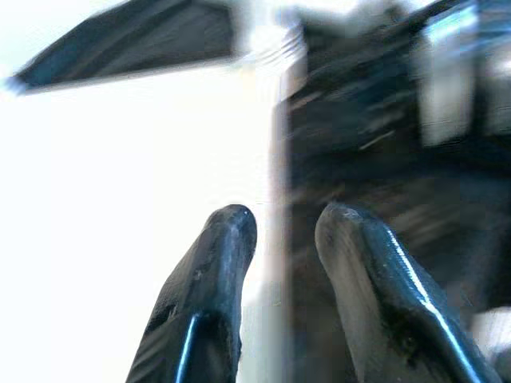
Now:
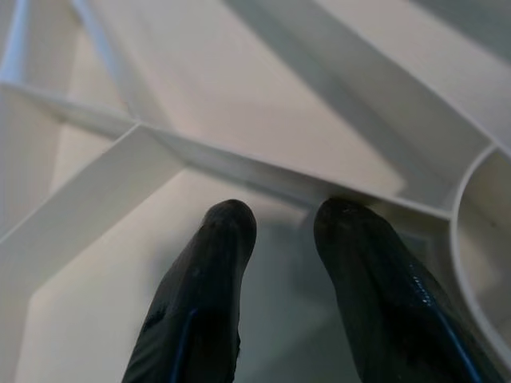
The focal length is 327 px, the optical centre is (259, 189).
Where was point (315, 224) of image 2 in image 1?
on the gripper
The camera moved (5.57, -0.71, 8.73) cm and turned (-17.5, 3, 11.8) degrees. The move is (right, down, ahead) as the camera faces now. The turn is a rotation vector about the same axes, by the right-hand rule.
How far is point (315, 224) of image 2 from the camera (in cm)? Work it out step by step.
In image 1: it moves with the camera, so can't triangulate
Depth ≈ 9.3 cm
